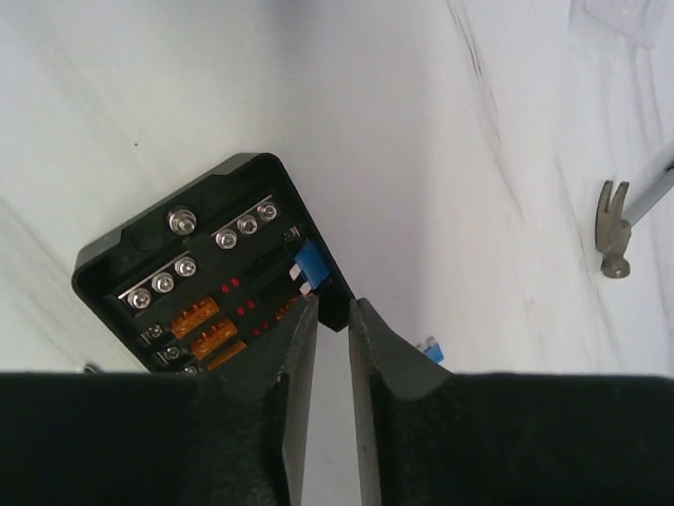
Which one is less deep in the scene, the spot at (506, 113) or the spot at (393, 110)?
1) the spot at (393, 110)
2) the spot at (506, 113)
1
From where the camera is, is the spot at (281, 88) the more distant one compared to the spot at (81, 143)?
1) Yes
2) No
1
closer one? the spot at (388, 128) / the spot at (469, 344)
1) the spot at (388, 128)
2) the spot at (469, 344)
1
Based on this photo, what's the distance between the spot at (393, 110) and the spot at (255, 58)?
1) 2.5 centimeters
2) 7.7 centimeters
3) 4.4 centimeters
2
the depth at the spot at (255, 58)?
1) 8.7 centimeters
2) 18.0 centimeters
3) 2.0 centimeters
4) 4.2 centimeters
2
